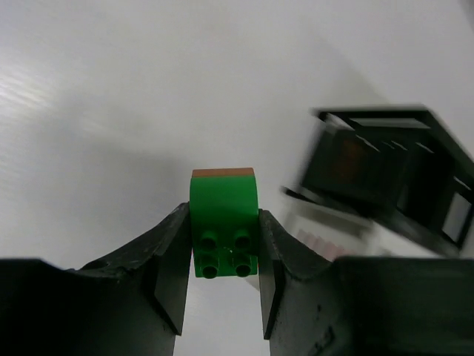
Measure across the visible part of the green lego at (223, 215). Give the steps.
Physical span ≈ 5.2 cm
Edge pixels: (222, 169), (226, 276)
Apparent span = √((226 − 222)² + (276 − 169)²) = 107 px
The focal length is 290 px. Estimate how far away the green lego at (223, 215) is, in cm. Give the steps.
Depth = focal length × physical span ÷ apparent span = 290 × 5.2 ÷ 107 = 14.1 cm
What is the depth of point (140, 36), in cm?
22.6
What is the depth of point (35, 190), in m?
0.211
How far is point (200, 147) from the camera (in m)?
0.268
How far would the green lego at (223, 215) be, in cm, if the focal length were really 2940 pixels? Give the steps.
Depth = focal length × physical span ÷ apparent span = 2940 × 5.2 ÷ 107 = 142.9 cm
